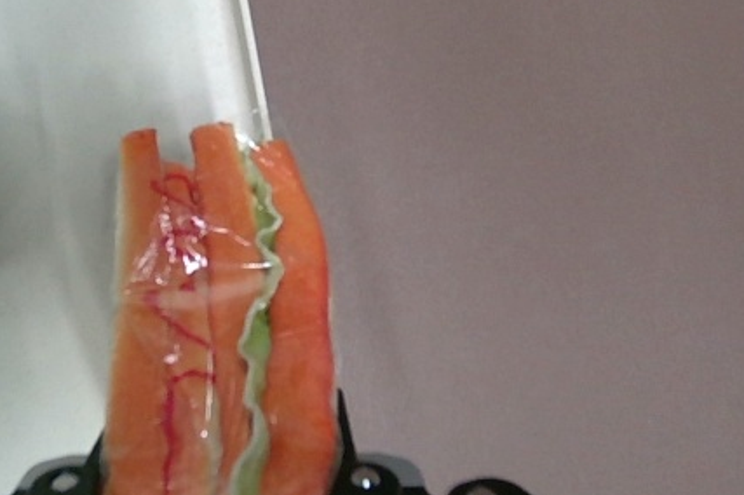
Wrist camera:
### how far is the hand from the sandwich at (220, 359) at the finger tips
Roughly 0.042 m.

